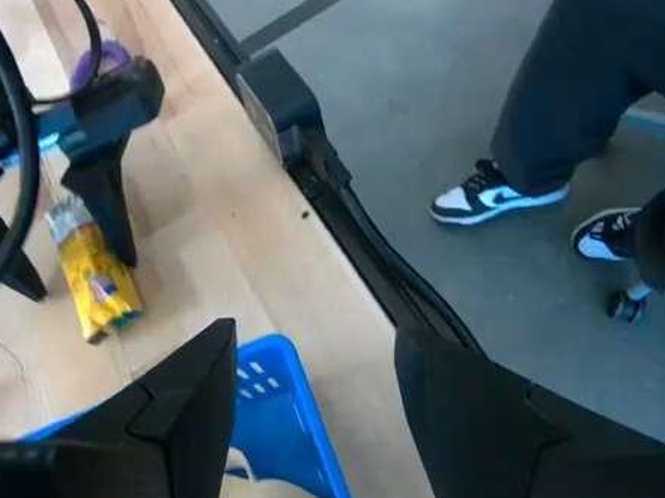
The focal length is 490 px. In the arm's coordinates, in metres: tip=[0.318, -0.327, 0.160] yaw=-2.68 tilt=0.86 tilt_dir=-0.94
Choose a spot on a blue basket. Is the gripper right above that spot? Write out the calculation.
Blue basket: at (282, 440)
Going straight down, the gripper lands at: (348, 441)
Gap right in the image ~ -0.031 m
Gap up in the image ~ 0.002 m
Image right, in the arm's axes = (cos(yaw), sin(yaw)) = (cos(-2.68), sin(-2.68)) = (-0.895, -0.445)
Image up, in the arm's axes = (-sin(yaw), cos(yaw)) = (0.445, -0.895)
Move = gap right * image right + gap up * image up = -0.031 * (-0.895, -0.445) + 0.002 * (0.445, -0.895) = (0.029, 0.012) m
Target = tip + move = (0.318, -0.327) + (0.029, 0.012) = (0.347, -0.315) m
Distance to move = sqrt(0.029**2 + 0.012**2) = 0.031 m
Lined up (within 0.02 m)? 0.031 >= 0.02, so no
